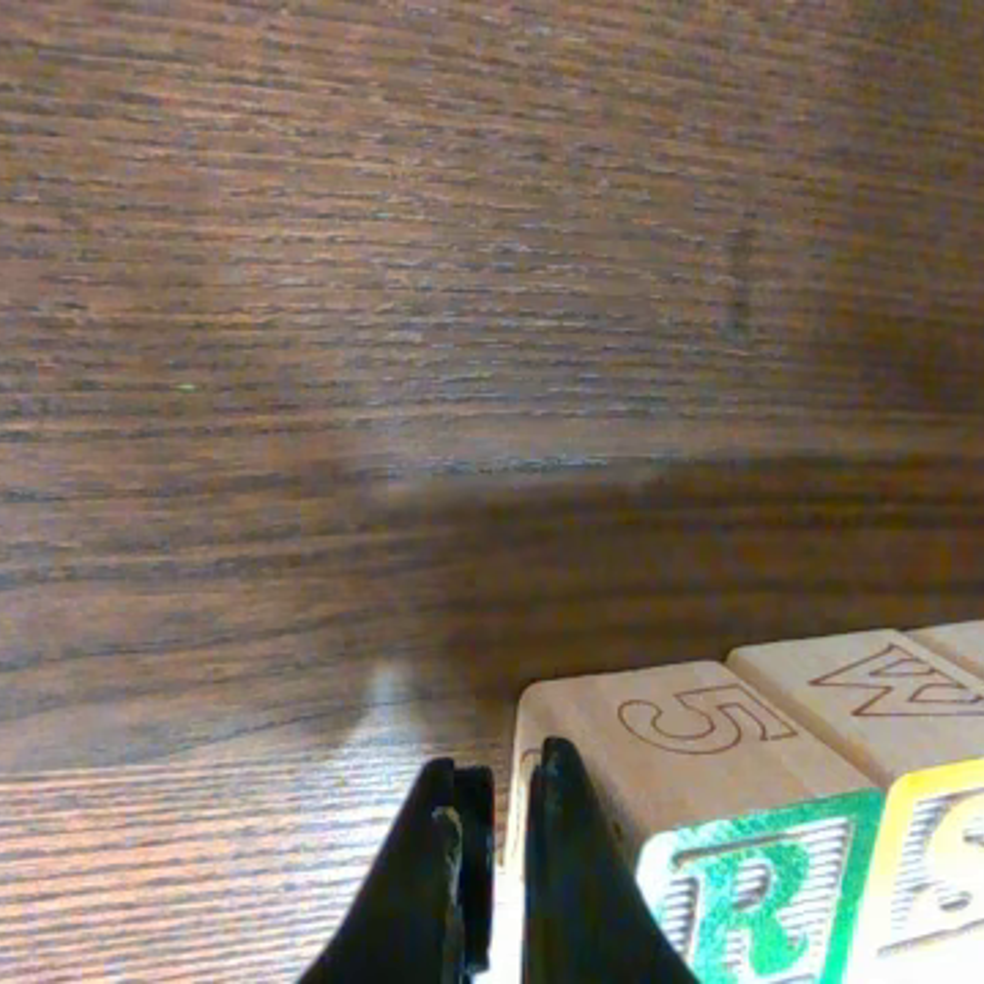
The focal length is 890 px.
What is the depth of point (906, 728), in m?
0.103
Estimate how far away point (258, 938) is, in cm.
11.0
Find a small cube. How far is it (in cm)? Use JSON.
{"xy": [739, 807], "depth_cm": 8.9}
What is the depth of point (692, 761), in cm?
9.6
